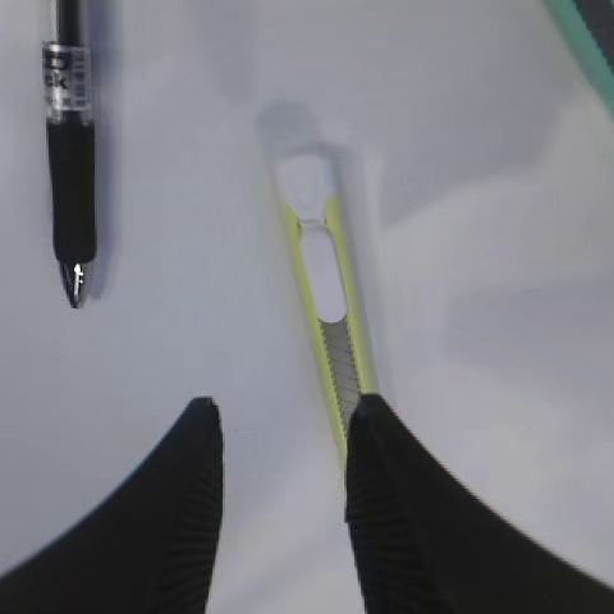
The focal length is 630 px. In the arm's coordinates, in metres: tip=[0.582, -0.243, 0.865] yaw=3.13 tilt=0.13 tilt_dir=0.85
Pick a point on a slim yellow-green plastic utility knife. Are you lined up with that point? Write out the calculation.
Slim yellow-green plastic utility knife: at (326, 307)
Where the gripper would land: (295, 273)
Offset right in the image ≈ 0.009 m
Offset up in the image ≈ -0.010 m
Image right, in the arm's axes = (cos(yaw), sin(yaw)) = (cos(3.13), sin(3.13)) = (-1.000, 0.012)
Image up, in the arm's axes = (-sin(yaw), cos(yaw)) = (-0.012, -1.000)
Move = offset right × image right + offset up × image up = 0.009 × (-1.000, 0.012) + (-0.010) × (-0.012, -1.000) = (-0.009, 0.010) m
Target = tip + move = (0.582, -0.243) + (-0.009, 0.010) = (0.573, -0.233) m
Distance to move = √((-0.009)² + 0.010²) = 0.013 m
Lined up (within 0.02 m)? 0.013 < 0.02, so yes
